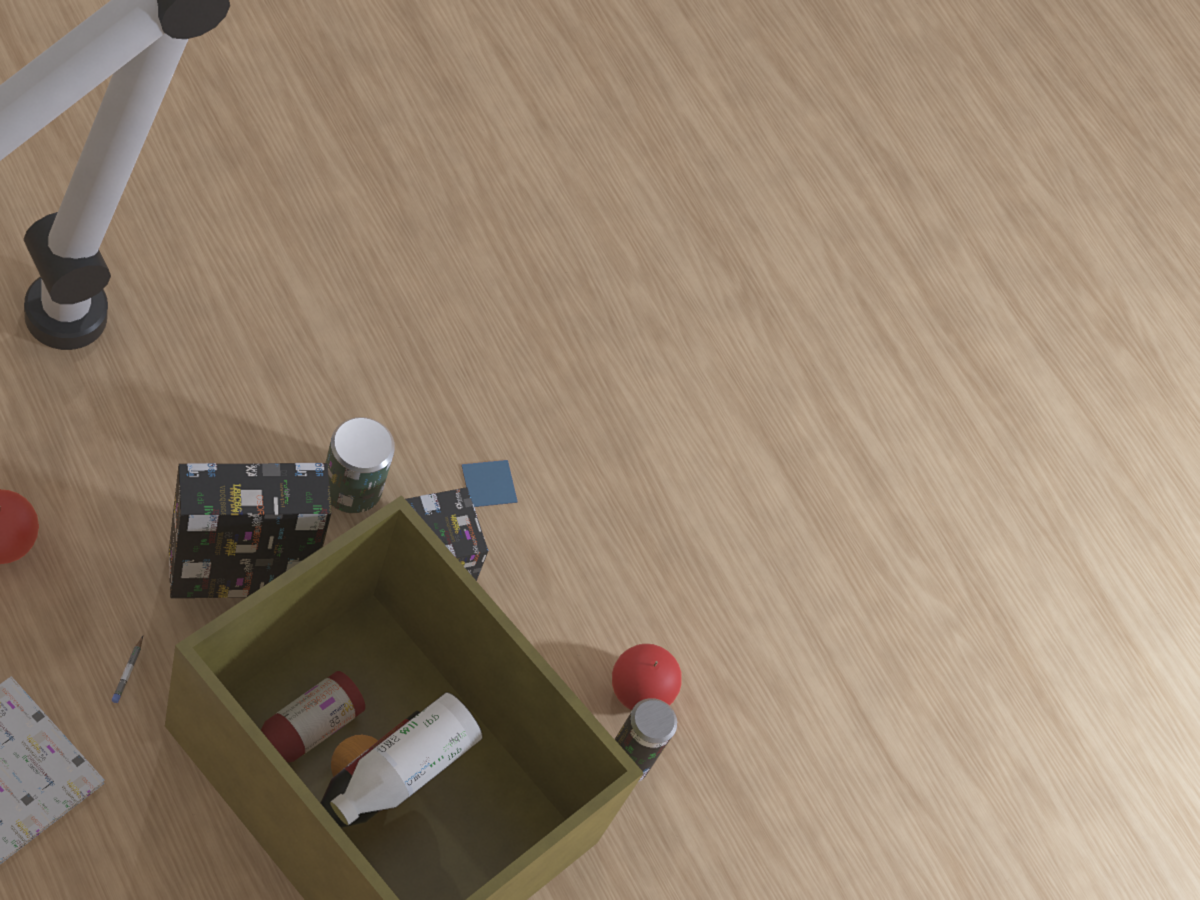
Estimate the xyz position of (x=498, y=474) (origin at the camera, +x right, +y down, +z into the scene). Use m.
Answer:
(-0.124, 0.030, 2.627)

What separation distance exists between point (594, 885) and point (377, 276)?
828 mm

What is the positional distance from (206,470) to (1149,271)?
1.419 meters

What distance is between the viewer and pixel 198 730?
228.8cm

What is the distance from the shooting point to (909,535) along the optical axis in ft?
8.922

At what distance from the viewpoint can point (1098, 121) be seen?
3144 millimetres

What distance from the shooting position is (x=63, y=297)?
248.4cm

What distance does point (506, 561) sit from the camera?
257.4 cm

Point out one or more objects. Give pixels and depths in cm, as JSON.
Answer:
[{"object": "bottle", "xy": [409, 758], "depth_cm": 222.7}]

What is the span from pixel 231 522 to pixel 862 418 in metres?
0.889

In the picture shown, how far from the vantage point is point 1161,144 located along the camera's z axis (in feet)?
10.334

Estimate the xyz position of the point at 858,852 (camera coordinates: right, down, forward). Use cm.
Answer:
(29.9, 46.6, 249.1)

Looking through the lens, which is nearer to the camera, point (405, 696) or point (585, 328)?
point (405, 696)

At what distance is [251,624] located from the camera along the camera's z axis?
2274 millimetres

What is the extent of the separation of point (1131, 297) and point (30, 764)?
161.0 cm

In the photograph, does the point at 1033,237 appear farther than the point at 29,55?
Yes

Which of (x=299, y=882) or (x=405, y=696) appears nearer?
(x=299, y=882)

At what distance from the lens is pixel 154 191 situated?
2.719m
